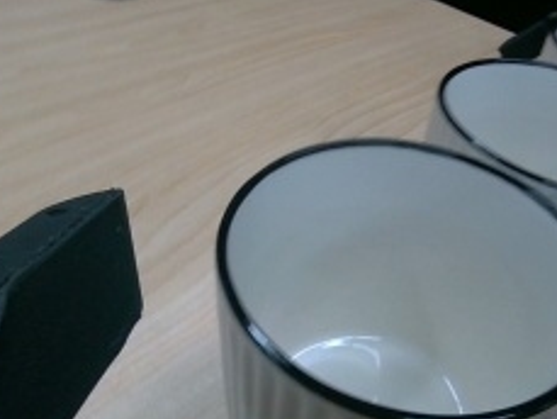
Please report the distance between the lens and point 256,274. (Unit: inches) 6.0 inches
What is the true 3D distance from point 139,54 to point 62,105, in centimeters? 8.1 centimeters
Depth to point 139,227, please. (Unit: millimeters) 261 millimeters
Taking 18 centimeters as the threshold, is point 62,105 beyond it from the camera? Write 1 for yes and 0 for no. 1
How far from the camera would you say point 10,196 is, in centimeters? 27.6 centimeters
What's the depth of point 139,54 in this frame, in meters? 0.397 meters
